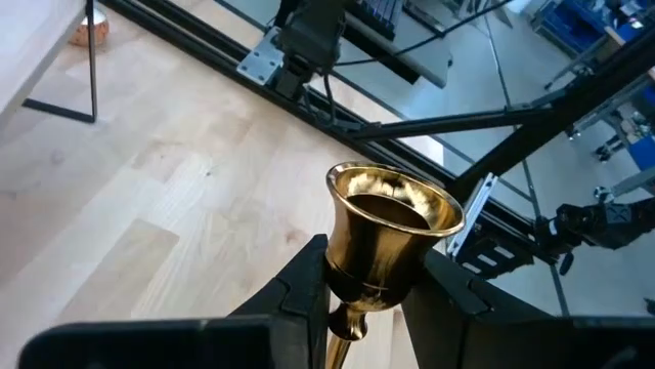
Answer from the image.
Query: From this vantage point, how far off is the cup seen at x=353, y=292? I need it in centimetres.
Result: 8 cm
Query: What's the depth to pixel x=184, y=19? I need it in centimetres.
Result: 54 cm
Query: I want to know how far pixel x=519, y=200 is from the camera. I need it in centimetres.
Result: 253 cm
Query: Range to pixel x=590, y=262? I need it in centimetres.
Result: 251 cm
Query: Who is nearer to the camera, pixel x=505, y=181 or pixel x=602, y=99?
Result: pixel x=602, y=99
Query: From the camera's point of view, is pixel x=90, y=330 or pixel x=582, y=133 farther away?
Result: pixel x=582, y=133
